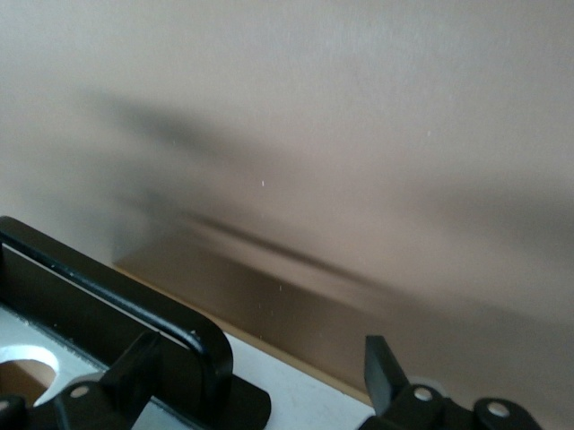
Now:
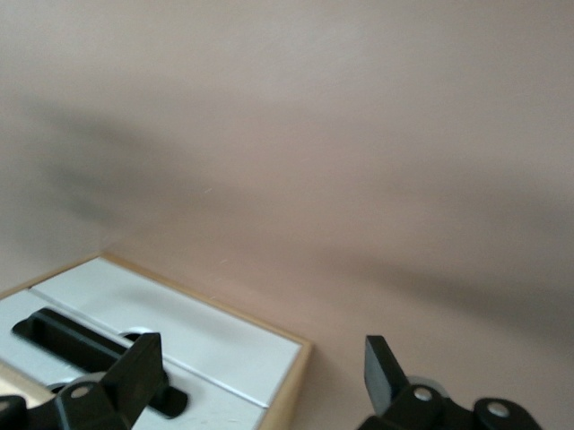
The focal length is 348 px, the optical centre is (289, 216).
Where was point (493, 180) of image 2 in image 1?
out of view
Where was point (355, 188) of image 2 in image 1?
[519, 179]
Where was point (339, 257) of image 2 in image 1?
[474, 292]
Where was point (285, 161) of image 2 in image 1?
[392, 134]
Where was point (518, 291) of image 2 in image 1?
out of view
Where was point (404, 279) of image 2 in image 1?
out of view
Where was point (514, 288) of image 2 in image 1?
out of view
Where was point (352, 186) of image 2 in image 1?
[512, 175]
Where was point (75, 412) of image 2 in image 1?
on the gripper
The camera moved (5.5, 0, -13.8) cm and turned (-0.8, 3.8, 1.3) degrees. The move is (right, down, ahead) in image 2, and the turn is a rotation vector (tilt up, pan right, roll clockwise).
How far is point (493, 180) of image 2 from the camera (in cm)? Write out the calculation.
Match in image 1: out of view, so can't triangulate
Depth by eye: about 30.5 cm
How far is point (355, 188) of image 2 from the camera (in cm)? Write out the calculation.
Match in image 1: (519, 179)
Lens distortion: small
Without the rotation = (519, 179) rotated by (0.8, -3.8, -1.3) degrees = (487, 171)
Parallax in x = 487 - 355 = 132 px
Pixels from centre = 487 - 289 = 198 px
Depth = (focal length * move right - pixels from centre * move ahead) / parallax = (348 * 5.5 - 198 * (-13.8)) / 132 = (1914 - (-2732.4)) / 132 = 4646.4 / 132 = 35.2 cm
